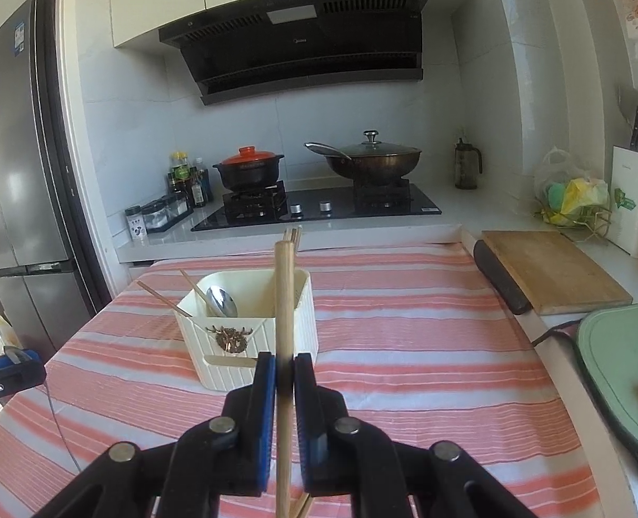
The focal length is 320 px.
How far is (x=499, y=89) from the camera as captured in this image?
0.797m

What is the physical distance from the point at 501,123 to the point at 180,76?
1294mm

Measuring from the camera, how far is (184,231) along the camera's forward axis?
38.31 inches

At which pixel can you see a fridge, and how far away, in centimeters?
(15, 175), 76.2 centimeters

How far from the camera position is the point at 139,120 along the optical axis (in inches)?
40.02

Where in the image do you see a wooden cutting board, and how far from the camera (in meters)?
(551, 272), 0.454 meters

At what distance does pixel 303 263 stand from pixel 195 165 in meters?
0.851

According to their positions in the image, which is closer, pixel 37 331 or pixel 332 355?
pixel 332 355

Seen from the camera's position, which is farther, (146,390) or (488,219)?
(488,219)

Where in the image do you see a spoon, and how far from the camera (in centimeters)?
[222, 302], 45.7 centimeters

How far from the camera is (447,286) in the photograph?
1.978 feet

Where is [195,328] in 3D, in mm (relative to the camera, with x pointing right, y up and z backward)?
(-147, -83, -361)

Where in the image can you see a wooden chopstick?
(284, 333)

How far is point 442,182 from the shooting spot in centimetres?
127.3

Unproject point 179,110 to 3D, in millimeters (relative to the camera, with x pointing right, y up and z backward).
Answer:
(-608, 683, -1248)

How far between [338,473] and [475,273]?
66.6 centimetres

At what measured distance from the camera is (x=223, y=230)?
90.9 cm

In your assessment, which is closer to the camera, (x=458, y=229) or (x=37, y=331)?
(x=458, y=229)

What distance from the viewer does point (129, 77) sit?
92.3cm

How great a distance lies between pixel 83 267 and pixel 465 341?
107.7 centimetres

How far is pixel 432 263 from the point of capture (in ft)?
2.312

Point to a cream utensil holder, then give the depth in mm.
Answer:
(251, 327), 347 mm
